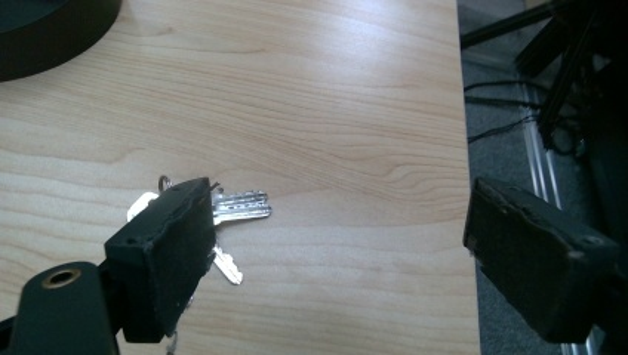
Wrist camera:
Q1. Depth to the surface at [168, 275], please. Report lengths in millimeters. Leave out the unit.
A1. 70

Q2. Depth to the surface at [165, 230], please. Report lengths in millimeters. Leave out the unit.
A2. 69

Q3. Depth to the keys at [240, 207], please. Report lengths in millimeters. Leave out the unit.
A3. 171

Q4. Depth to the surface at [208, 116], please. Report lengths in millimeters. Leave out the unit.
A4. 197

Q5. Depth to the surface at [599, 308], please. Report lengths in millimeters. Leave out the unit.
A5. 60

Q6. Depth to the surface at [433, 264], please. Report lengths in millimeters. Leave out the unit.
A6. 175

